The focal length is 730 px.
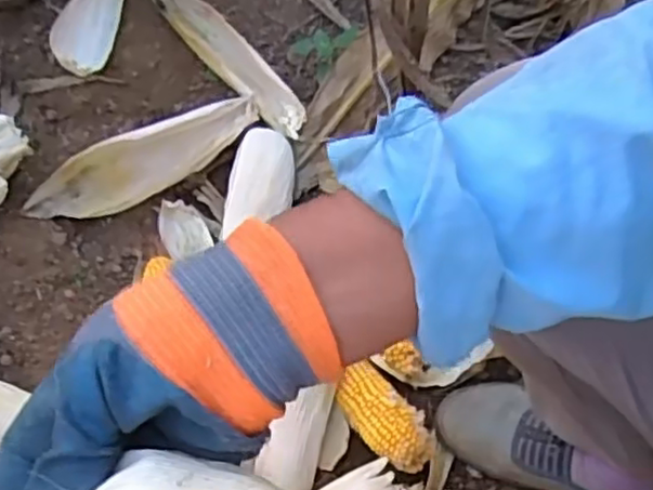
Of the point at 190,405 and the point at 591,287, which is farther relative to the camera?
the point at 591,287

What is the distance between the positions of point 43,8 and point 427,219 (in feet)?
2.557

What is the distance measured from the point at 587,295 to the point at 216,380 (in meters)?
0.145

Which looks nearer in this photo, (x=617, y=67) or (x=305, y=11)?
(x=617, y=67)

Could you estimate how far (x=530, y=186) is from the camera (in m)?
0.274

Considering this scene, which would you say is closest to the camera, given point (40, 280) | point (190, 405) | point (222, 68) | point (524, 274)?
point (190, 405)

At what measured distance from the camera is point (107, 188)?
31.91 inches

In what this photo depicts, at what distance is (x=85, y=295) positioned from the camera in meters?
0.750

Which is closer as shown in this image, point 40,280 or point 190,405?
point 190,405

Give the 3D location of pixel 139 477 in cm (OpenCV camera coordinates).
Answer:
(-6.4, 8.0, 24.1)

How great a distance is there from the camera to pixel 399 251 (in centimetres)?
26.8

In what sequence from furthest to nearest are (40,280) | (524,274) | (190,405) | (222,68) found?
(222,68) → (40,280) → (524,274) → (190,405)

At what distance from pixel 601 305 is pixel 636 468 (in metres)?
0.330

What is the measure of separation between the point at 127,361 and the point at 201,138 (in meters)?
0.625

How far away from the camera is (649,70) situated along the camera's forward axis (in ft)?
0.935

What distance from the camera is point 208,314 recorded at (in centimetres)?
25.0

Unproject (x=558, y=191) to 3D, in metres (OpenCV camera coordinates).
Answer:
(0.084, -0.018, 0.275)

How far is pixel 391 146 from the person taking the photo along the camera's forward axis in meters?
0.281

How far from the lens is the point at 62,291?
740 mm

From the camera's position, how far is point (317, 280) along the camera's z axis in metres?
0.263

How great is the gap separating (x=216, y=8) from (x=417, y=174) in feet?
2.447

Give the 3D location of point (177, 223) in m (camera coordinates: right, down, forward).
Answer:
(-0.167, -0.022, 0.818)

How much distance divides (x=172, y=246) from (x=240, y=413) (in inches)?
22.55
